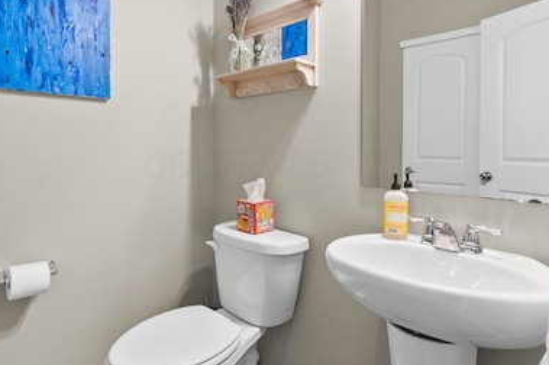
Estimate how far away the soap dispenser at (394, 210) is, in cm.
110.3
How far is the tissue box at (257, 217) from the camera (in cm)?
145.7
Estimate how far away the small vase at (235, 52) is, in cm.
158.7
